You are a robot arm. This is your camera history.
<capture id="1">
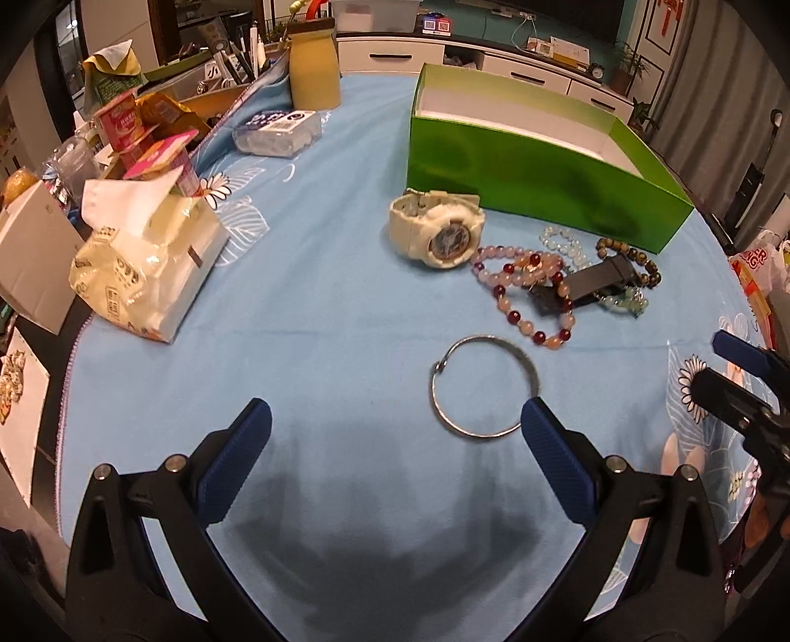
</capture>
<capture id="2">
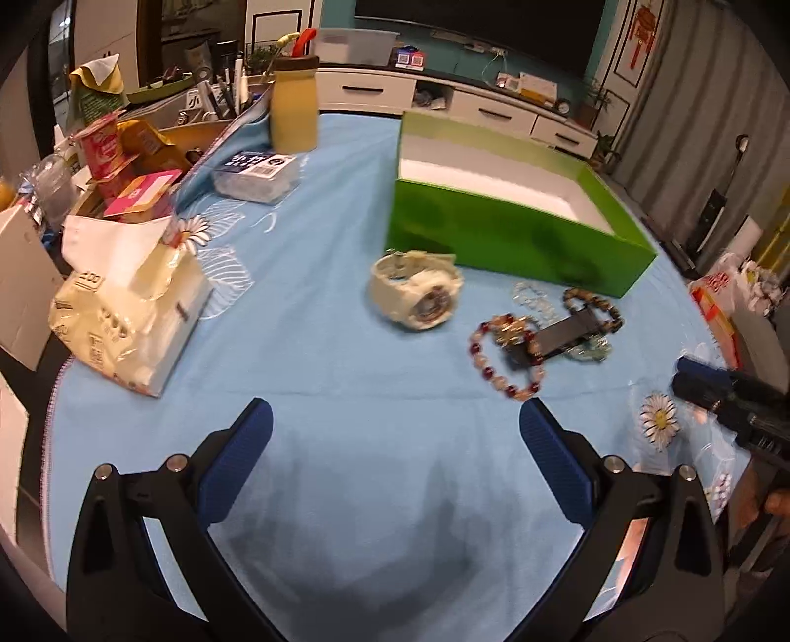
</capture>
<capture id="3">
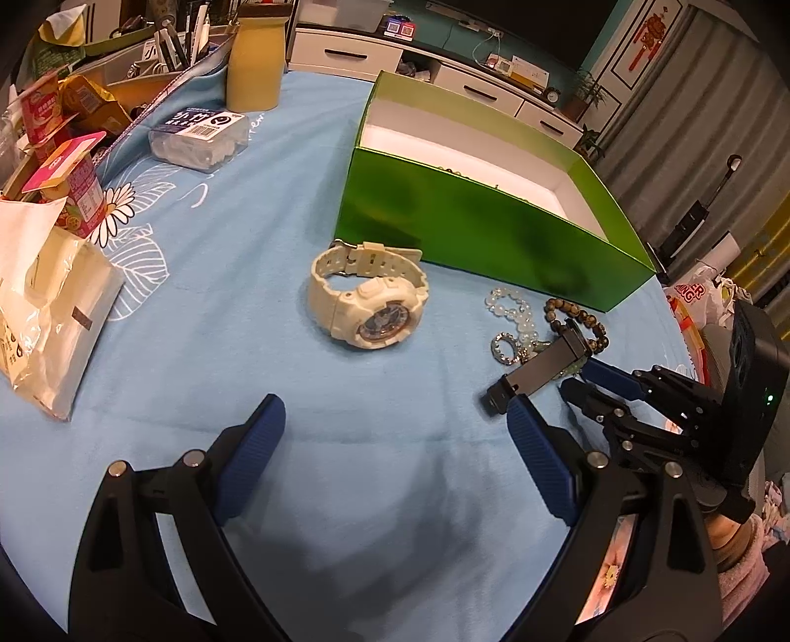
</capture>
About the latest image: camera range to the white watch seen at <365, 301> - 0.137 meters
